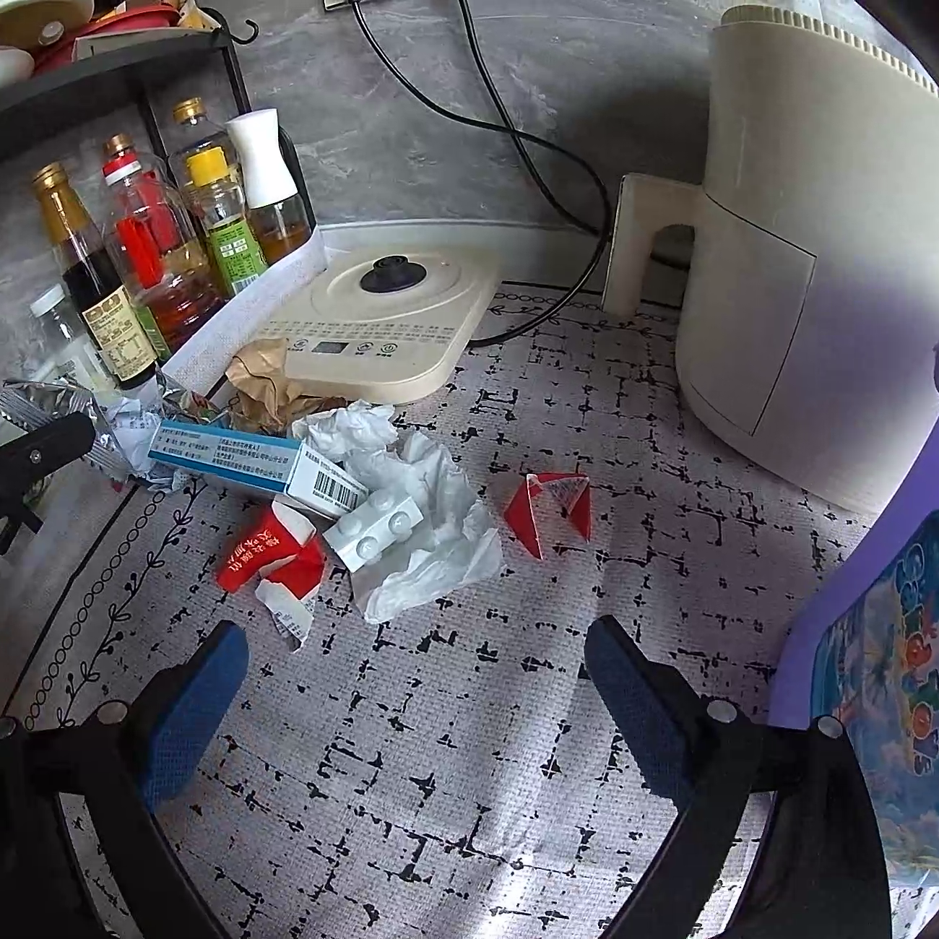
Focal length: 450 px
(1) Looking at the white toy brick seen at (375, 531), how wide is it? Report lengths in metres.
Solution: 0.023 metres
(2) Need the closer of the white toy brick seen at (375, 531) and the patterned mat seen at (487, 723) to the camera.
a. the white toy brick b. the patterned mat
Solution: b.
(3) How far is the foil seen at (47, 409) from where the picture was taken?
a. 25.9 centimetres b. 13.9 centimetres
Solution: b.
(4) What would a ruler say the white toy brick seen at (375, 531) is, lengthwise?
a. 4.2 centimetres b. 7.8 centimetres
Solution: a.
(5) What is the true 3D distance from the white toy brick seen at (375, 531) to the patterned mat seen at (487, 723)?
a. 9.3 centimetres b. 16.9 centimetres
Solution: a.
